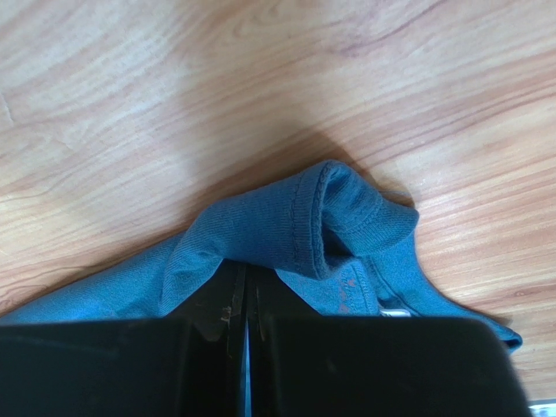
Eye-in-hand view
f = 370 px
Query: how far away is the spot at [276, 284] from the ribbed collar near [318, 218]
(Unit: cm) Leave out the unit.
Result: 2.1
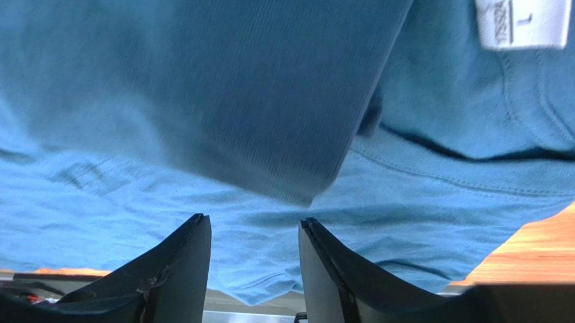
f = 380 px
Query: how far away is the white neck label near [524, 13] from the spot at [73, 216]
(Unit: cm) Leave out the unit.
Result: 27.6
